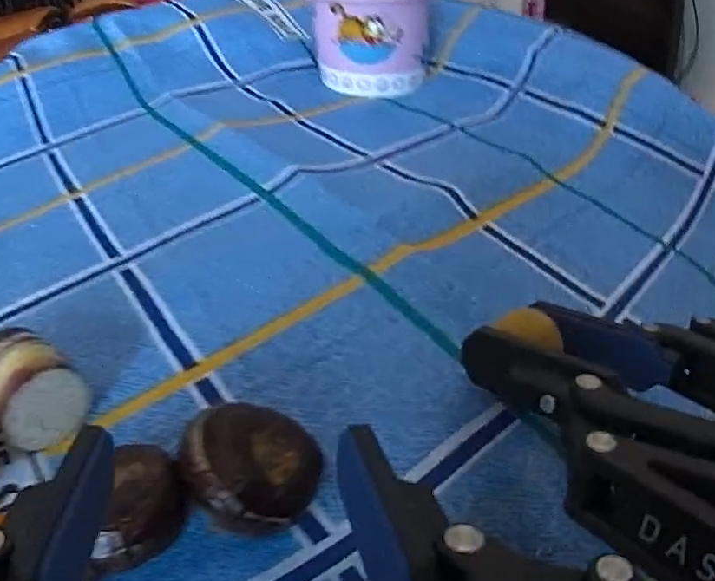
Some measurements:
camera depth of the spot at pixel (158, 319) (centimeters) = 19.4
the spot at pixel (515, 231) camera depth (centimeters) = 25.4
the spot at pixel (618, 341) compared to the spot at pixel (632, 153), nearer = spot at pixel (618, 341)
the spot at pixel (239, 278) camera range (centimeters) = 21.3
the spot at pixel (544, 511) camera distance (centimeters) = 14.4
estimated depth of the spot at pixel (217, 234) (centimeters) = 23.4
